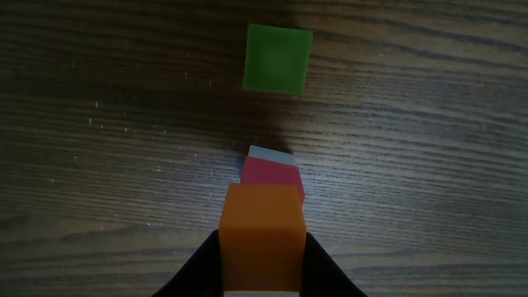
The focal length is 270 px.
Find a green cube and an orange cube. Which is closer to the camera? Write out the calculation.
Green cube: pixel (278, 58), depth ≈ 10.9 cm
Orange cube: pixel (261, 235), depth ≈ 8.1 cm
Compare the depths: 8.1 < 10.9
Closer to the camera: orange cube
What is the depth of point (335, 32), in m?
0.13
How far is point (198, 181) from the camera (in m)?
0.16
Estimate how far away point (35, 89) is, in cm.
14.4
